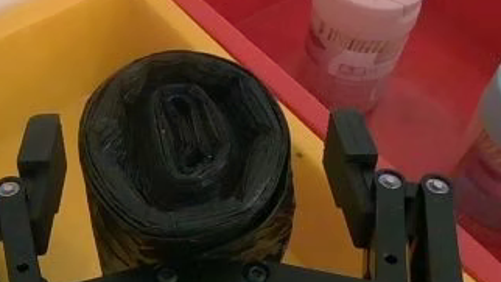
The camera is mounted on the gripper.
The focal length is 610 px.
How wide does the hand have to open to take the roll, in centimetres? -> 4.1
